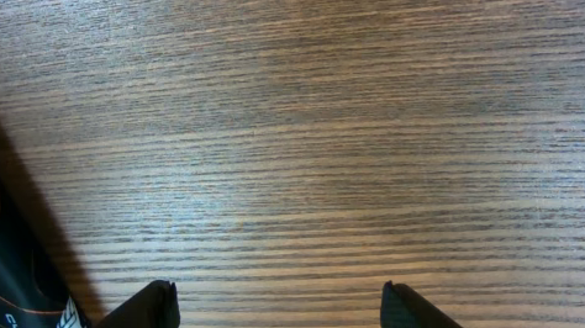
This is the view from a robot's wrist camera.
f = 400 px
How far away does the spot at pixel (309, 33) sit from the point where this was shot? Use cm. Roughly 11.7 centimetres.
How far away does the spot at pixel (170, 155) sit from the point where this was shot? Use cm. Roughly 14.2 centimetres.
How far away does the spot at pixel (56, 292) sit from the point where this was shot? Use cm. Roughly 17.1 centimetres.
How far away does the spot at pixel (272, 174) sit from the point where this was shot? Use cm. Roughly 14.1 centimetres.
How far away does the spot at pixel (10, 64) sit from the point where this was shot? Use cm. Roughly 13.3 centimetres.
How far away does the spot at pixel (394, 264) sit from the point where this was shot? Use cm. Roughly 15.3 centimetres.
